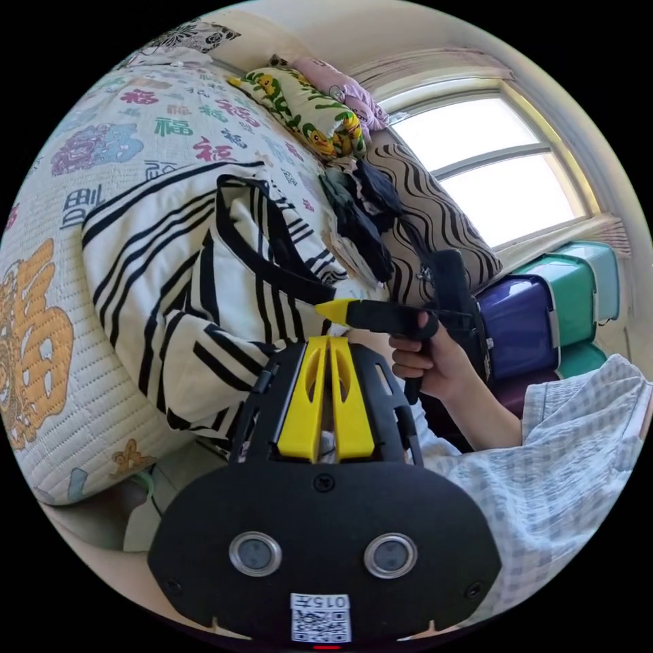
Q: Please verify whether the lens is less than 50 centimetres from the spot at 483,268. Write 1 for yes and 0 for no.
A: 0
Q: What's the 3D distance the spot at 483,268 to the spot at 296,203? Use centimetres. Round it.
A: 111 centimetres
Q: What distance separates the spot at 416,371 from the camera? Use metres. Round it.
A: 0.20 metres
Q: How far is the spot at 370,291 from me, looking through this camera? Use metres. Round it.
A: 0.75 metres
